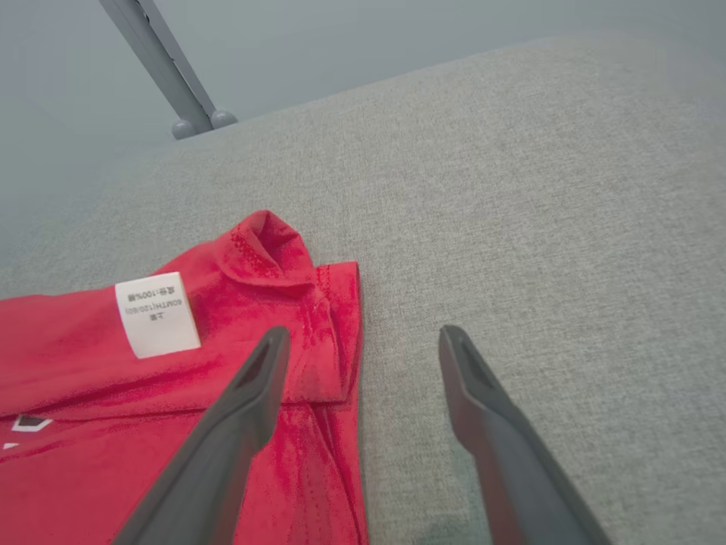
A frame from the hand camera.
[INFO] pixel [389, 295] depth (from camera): 162 mm
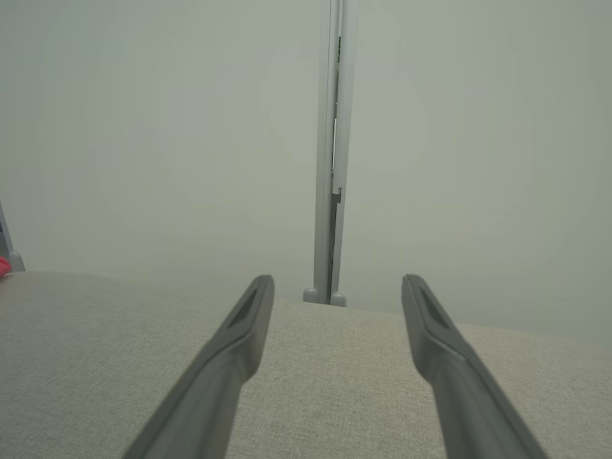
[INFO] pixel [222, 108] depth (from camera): 760 mm
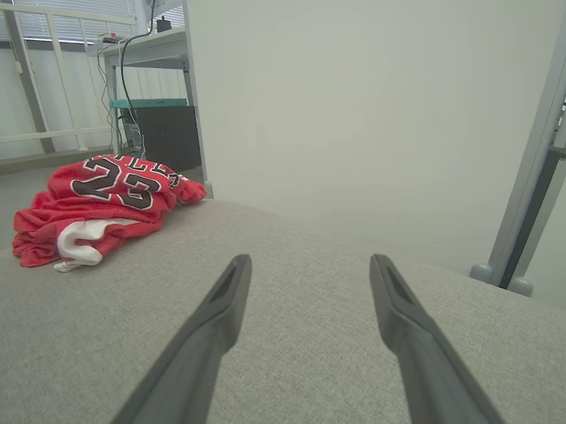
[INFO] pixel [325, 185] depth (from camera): 805 mm
